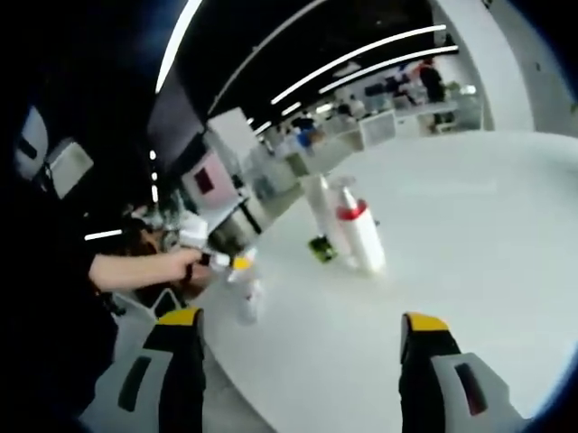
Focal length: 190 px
the point at column 439, row 155 z distance from camera = 21 in.
straight-line distance the point at column 445, row 310 to the point at column 224, row 179 = 32 in.
greater camera distance (the point at column 334, row 204, the point at column 224, row 179) = The point at column 224, row 179.
the point at column 322, row 65 camera range = 134 in.
the point at column 435, row 157 camera range = 21 in.
the point at column 445, row 310 distance from viewpoint = 7 in.
